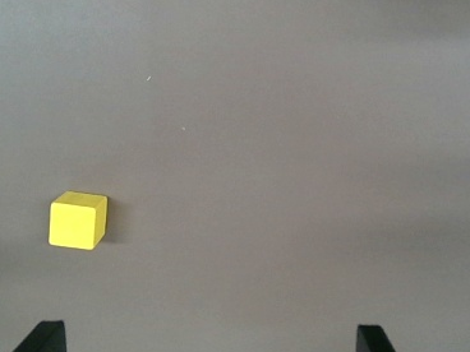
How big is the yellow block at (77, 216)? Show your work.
Physical span ~ 6.3 cm
Endpoints: (74, 248), (81, 192)
Span in the image = sqrt((81 - 74)**2 + (248 - 192)**2) = 56 px
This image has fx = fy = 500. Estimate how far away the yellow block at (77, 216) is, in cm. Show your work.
Distance = focal length * physical span / span in the image = 500 * 6.3 / 56 = 56.2 cm
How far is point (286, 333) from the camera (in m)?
0.617
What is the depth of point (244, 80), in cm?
55.7
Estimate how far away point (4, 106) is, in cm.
56.1
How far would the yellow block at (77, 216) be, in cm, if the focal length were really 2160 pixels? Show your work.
Distance = focal length * physical span / span in the image = 2160 * 6.3 / 56 = 243.0 cm
